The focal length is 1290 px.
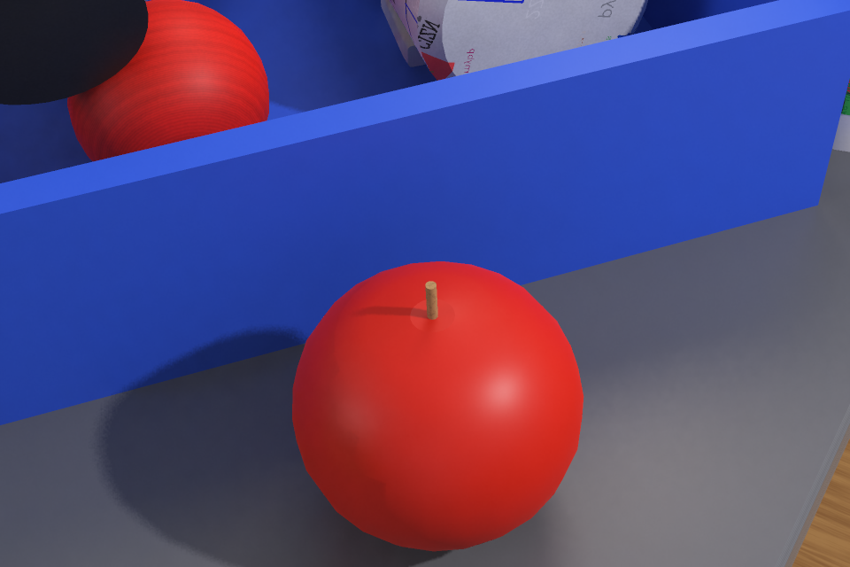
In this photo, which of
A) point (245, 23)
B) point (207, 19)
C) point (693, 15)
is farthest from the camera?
point (245, 23)

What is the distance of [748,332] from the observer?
373 millimetres

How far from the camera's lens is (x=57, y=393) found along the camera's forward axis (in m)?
0.360

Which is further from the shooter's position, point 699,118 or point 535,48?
point 535,48

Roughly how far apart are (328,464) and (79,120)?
0.497ft

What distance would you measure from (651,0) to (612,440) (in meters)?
0.187

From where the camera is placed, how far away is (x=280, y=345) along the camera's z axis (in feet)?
1.231

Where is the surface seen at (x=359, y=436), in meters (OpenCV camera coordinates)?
(-0.015, 0.034, 0.288)

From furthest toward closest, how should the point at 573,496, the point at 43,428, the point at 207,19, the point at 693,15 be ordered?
1. the point at 693,15
2. the point at 207,19
3. the point at 43,428
4. the point at 573,496

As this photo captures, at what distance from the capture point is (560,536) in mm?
330

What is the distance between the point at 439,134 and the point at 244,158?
0.052 meters

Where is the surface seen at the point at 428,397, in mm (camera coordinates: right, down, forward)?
(1, 25, 285)

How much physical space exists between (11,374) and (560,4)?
0.642 feet

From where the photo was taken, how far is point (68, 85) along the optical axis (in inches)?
14.64

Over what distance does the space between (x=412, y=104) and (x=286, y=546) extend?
118 millimetres

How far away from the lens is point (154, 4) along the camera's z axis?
38.8 cm

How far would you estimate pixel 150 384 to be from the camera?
369 millimetres

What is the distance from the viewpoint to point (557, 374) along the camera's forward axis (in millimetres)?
298

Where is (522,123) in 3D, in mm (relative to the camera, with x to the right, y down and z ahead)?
(26, -43, 344)

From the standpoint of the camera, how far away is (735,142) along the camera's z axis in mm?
375

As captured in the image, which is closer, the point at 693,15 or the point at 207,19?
the point at 207,19

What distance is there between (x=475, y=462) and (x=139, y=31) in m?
0.162
